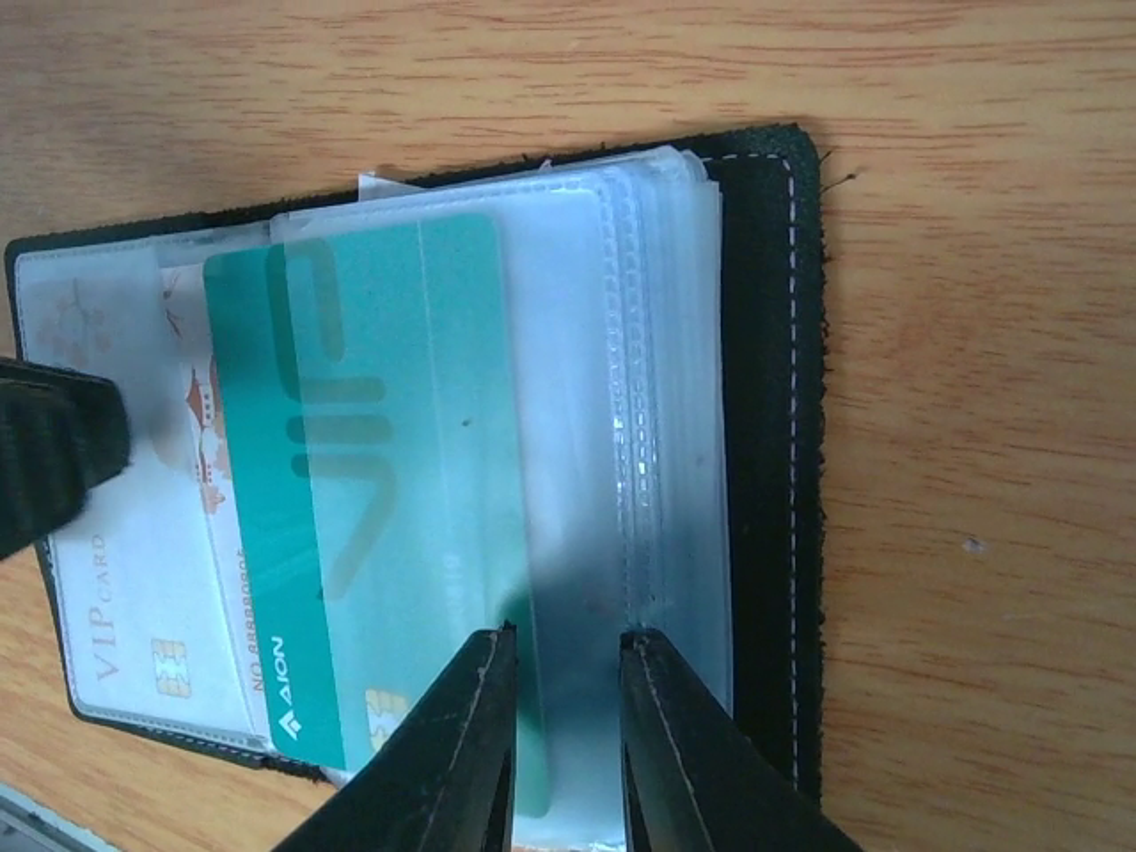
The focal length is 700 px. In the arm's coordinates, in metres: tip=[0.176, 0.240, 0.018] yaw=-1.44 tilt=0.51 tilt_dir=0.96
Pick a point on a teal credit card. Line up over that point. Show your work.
Teal credit card: at (364, 355)
Going straight down, the gripper lands at: (567, 668)
Offset right in the image ~ -0.029 m
Offset up in the image ~ 0.042 m
Image right, in the arm's axes = (cos(yaw), sin(yaw)) = (cos(-1.44), sin(-1.44)) = (0.130, -0.991)
Image up, in the arm's axes = (-sin(yaw), cos(yaw)) = (0.991, 0.130)
Move = offset right * image right + offset up * image up = -0.029 * (0.130, -0.991) + 0.042 * (0.991, 0.130) = (0.038, 0.034) m
Target = tip + move = (0.176, 0.240) + (0.038, 0.034) = (0.214, 0.274) m
Length of the move = sqrt(0.038**2 + 0.034**2) = 0.051 m
Lined up to begin with (within 0.02 m)? 0.051 >= 0.02, so no
